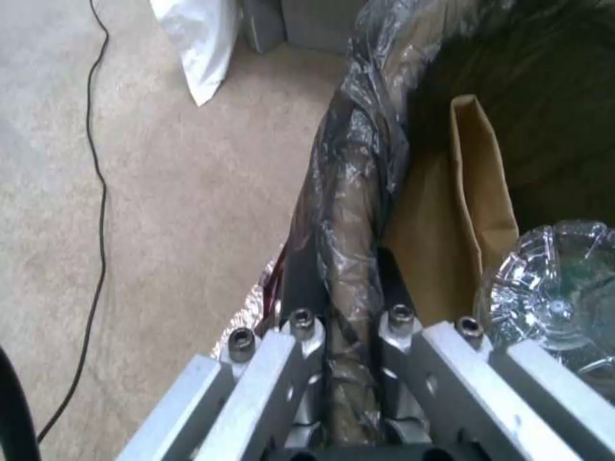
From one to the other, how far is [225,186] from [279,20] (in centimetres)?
41.6

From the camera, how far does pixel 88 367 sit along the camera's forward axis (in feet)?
1.66

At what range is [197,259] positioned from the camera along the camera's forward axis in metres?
0.59

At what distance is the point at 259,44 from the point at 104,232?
53.1cm

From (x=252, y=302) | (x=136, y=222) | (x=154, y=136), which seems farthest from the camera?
(x=154, y=136)

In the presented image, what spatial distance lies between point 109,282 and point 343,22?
2.278ft

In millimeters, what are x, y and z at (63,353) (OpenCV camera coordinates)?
(-409, 154, 519)

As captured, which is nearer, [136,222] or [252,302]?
[252,302]

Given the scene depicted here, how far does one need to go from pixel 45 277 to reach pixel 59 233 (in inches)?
3.08

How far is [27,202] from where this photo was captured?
2.194 ft

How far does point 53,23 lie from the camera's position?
1.00 meters

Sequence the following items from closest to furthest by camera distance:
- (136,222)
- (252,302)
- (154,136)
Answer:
(252,302) < (136,222) < (154,136)

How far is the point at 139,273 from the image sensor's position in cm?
58.1

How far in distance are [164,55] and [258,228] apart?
0.57 metres

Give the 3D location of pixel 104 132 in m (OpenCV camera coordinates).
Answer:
(-0.493, -0.183, 0.758)

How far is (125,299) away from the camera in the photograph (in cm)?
55.9

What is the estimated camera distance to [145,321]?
1.770ft

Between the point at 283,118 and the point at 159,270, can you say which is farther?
the point at 283,118

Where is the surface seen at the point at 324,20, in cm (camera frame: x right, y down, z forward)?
(4.9, -41.5, 80.9)

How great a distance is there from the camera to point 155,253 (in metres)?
0.60

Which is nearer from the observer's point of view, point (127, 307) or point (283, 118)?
point (127, 307)

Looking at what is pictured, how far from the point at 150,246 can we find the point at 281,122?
357 millimetres

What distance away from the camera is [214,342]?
517 mm
